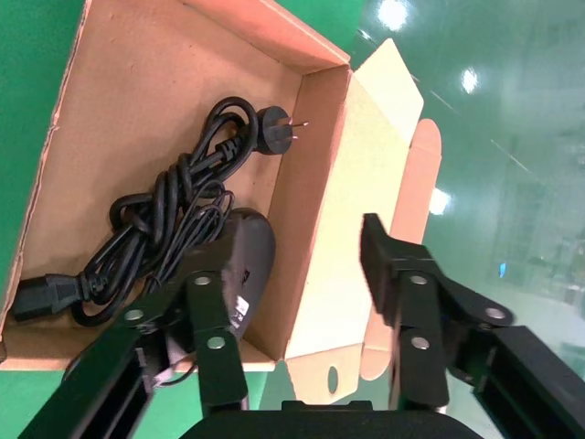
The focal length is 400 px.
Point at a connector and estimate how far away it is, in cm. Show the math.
Pixel: (47, 293)
Edges: (44, 276), (52, 313)
Span in the image = √((52 − 44)² + (313 − 276)²) = 38 px
Physical span ≈ 2.2 cm
Distance = focal length × physical span / span in the image = 400 × 2.2 / 38 = 23.2 cm
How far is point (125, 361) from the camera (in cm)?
9.1
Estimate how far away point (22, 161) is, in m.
0.222
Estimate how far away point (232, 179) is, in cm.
30.6
